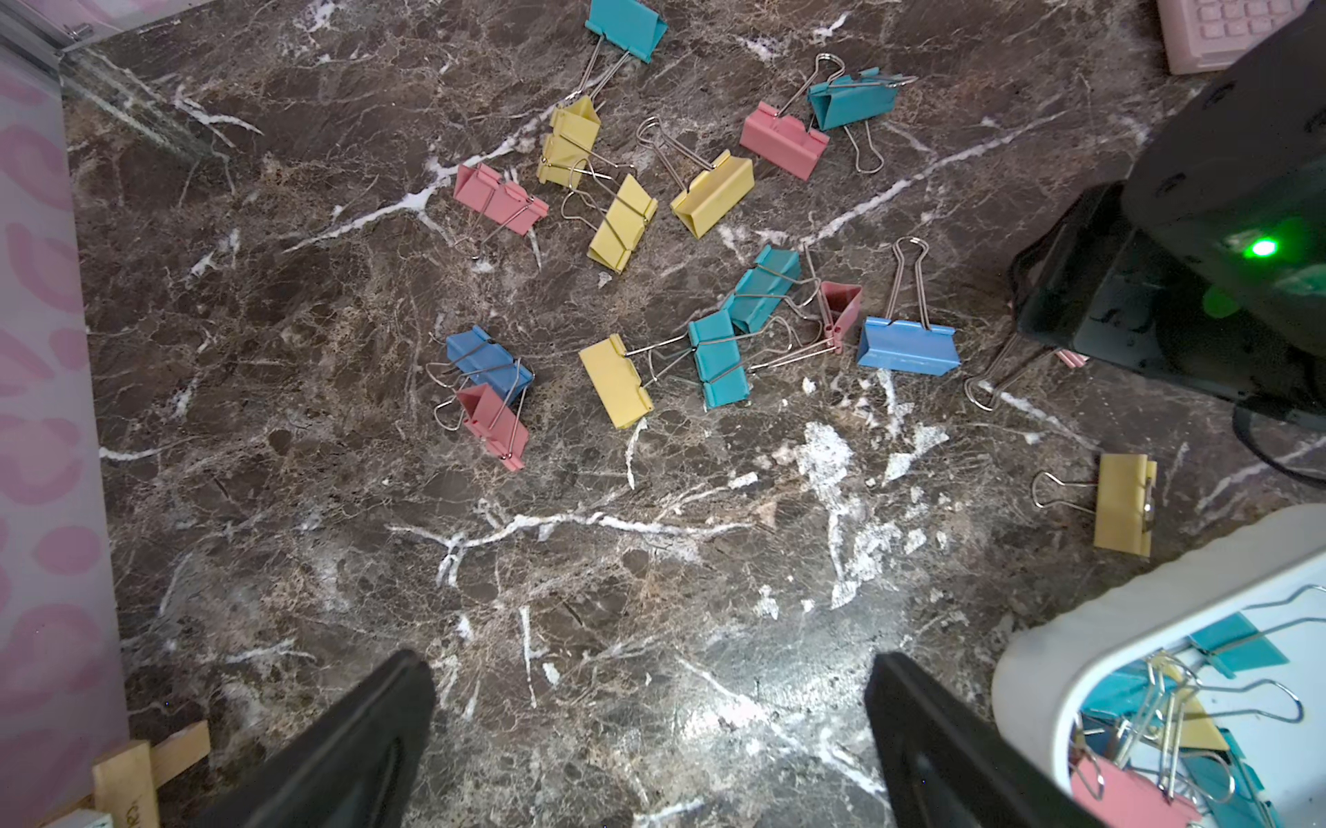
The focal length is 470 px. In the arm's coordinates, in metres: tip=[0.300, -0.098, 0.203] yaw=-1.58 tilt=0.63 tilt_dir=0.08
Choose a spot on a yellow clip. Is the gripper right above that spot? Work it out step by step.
Yellow clip: pixel (610, 369)
Spot straight below the gripper: (669, 553)
Gap right in the picture: about -0.034 m
Gap up in the picture: about 0.104 m
Picture right, in the arm's axes = (cos(yaw), sin(yaw)) = (cos(-1.58), sin(-1.58)) = (-0.009, -1.000)
Picture up, in the arm's axes = (-sin(yaw), cos(yaw)) = (1.000, -0.009)
Move = gap right * picture right + gap up * picture up = -0.034 * (-0.009, -1.000) + 0.104 * (1.000, -0.009) = (0.104, 0.033) m
Goal = tip + move = (0.300, -0.098) + (0.104, 0.033) = (0.404, -0.065) m
Length of the move = sqrt(0.104^2 + 0.033^2) = 0.109 m
Lined up (within 0.02 m)? 0.109 >= 0.02, so no
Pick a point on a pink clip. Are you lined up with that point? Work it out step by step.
Pink clip: pixel (780, 139)
Spot straight below the gripper: (669, 553)
Gap right in the picture: about 0.074 m
Gap up in the picture: about 0.239 m
Picture right, in the arm's axes = (cos(yaw), sin(yaw)) = (cos(-1.58), sin(-1.58)) = (-0.009, -1.000)
Picture up, in the arm's axes = (-sin(yaw), cos(yaw)) = (1.000, -0.009)
Move = gap right * picture right + gap up * picture up = 0.074 * (-0.009, -1.000) + 0.239 * (1.000, -0.009) = (0.238, -0.076) m
Goal = tip + move = (0.300, -0.098) + (0.238, -0.076) = (0.538, -0.174) m
Length of the move = sqrt(0.238^2 + (-0.076)^2) = 0.250 m
Lined up (within 0.02 m)? 0.250 >= 0.02, so no
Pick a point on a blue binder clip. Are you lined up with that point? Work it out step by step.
Blue binder clip: pixel (900, 346)
Spot straight below the gripper: (669, 553)
Gap right in the picture: about 0.136 m
Gap up in the picture: about 0.112 m
Picture right, in the arm's axes = (cos(yaw), sin(yaw)) = (cos(-1.58), sin(-1.58)) = (-0.009, -1.000)
Picture up, in the arm's axes = (-sin(yaw), cos(yaw)) = (1.000, -0.009)
Move = gap right * picture right + gap up * picture up = 0.136 * (-0.009, -1.000) + 0.112 * (1.000, -0.009) = (0.111, -0.137) m
Goal = tip + move = (0.300, -0.098) + (0.111, -0.137) = (0.411, -0.235) m
Length of the move = sqrt(0.111^2 + (-0.137)^2) = 0.176 m
Lined up (within 0.02 m)? 0.176 >= 0.02, so no
